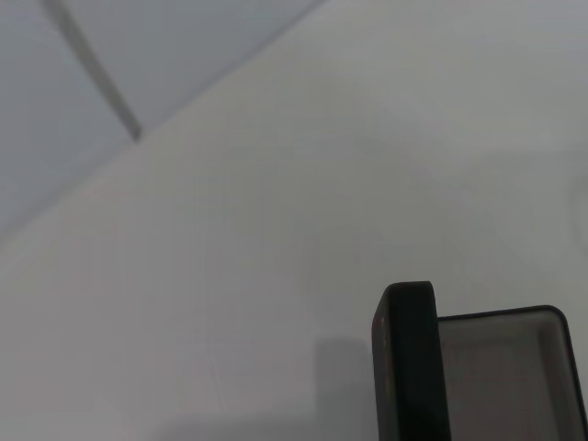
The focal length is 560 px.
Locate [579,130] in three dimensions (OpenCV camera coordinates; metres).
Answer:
(0.197, -0.063, 0.382)

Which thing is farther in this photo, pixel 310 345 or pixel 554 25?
pixel 554 25

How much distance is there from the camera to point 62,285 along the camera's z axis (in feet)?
1.335

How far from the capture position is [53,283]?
1.341 feet

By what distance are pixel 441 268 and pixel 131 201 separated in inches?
9.21

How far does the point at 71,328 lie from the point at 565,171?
1.147 ft

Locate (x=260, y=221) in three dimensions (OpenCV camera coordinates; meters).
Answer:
(-0.020, -0.001, 0.401)

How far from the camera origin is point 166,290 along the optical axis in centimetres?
38.9

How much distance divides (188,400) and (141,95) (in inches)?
8.73

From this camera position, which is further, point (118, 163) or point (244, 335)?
point (118, 163)

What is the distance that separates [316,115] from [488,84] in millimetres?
127

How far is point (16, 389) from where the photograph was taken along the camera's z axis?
0.375 meters

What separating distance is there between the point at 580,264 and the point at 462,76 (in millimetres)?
161

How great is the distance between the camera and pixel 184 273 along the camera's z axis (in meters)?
0.393

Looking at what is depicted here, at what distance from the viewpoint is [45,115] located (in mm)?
383

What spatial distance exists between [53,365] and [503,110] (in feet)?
1.169

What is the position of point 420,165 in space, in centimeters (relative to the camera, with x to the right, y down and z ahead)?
(9.4, -4.1, 39.7)

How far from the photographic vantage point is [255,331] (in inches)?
14.29

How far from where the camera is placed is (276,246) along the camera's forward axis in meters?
0.389

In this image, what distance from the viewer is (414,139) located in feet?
1.335

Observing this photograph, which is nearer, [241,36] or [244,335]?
[244,335]
